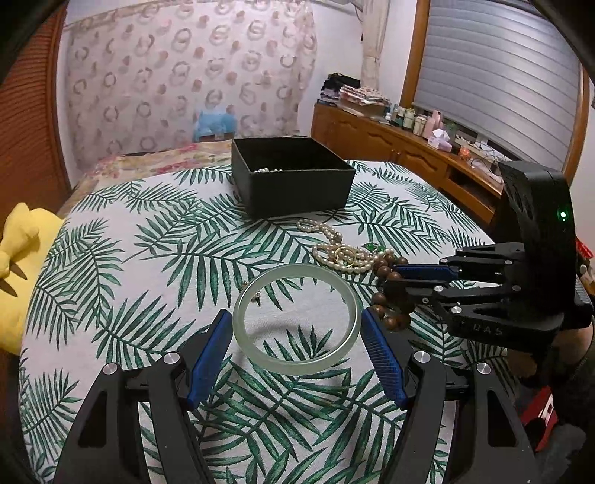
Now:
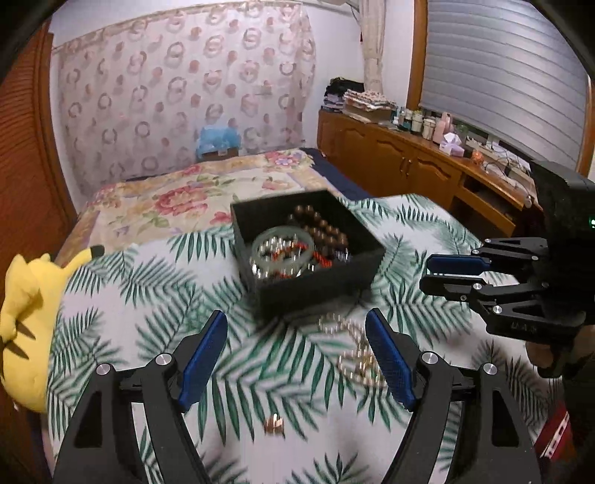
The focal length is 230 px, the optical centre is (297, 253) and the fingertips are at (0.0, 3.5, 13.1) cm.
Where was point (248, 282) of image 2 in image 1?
[240, 196]
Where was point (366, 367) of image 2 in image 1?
[339, 258]
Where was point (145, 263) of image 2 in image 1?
[152, 187]
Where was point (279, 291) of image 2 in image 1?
[268, 187]
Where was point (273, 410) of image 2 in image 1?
[251, 279]
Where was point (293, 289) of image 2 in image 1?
[279, 192]
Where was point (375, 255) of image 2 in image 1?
[347, 171]
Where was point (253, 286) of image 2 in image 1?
[244, 197]
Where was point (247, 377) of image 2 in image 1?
[230, 255]
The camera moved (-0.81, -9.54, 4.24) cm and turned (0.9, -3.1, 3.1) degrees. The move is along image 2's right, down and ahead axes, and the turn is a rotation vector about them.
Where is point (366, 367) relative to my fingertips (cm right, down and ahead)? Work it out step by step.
Match in image 1: (339, 258)
Lens distortion: too large to triangulate
Estimated depth ≈ 17.9 cm
Right of the camera ≈ 6.2 cm
Down from the camera ≈ 10.1 cm
From the fingertips = (right, down, depth) - fingertips = (6.2, 10.1, 17.9) - (0.0, 3.5, 13.1) = (6.2, 6.6, 4.8) cm
Would closing now pinch that exact spot? no
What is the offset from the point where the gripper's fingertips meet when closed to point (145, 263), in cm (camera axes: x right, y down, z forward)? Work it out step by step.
Match in image 1: (152, 187)
Lens distortion: too large to triangulate
Estimated depth ≈ 25.2 cm
Right of the camera ≈ -19.7 cm
Down from the camera ≈ 1.2 cm
From the fingertips = (right, down, depth) - fingertips = (-19.7, 1.2, 25.2) - (0.0, 3.5, 13.1) = (-19.7, -2.3, 12.1) cm
Would closing now pinch that exact spot? no
